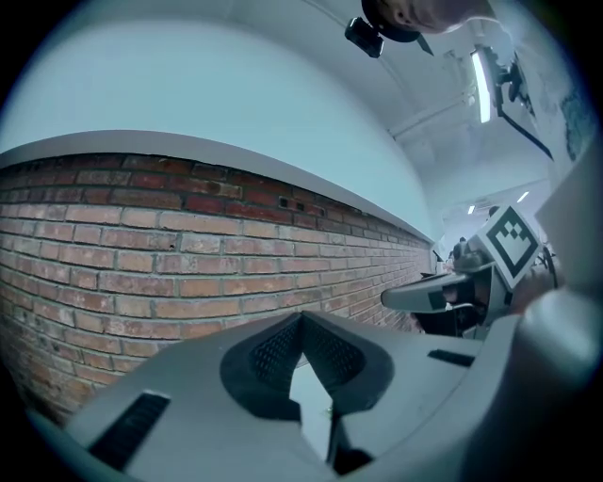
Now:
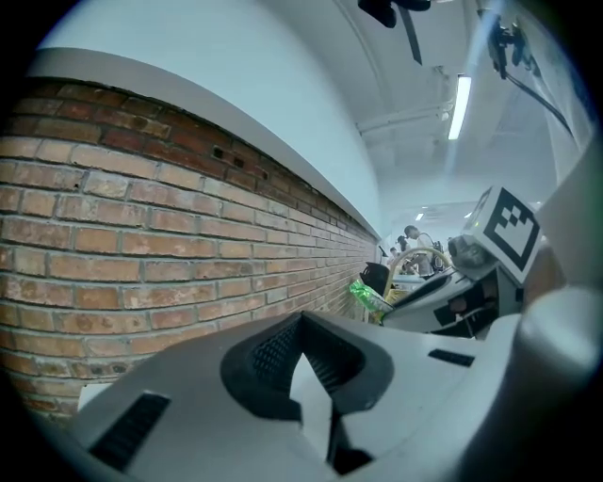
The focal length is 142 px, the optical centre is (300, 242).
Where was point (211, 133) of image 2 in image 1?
[274, 186]
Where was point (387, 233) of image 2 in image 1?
[440, 235]
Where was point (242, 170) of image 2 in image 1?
[304, 213]
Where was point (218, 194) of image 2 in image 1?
[290, 237]
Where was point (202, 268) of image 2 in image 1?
[285, 298]
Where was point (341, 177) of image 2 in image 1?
[387, 195]
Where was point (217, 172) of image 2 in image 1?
[286, 220]
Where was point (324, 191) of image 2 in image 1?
[372, 212]
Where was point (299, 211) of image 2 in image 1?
[353, 236]
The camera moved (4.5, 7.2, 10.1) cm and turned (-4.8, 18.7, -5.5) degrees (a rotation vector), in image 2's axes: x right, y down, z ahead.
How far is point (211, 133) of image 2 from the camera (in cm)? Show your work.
Same point in image 1: (274, 186)
Lens distortion: too large to triangulate
Estimated depth: about 33.3 cm
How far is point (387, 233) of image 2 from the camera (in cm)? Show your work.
Same point in image 1: (440, 235)
Lens distortion: too large to triangulate
Estimated depth: about 303.3 cm
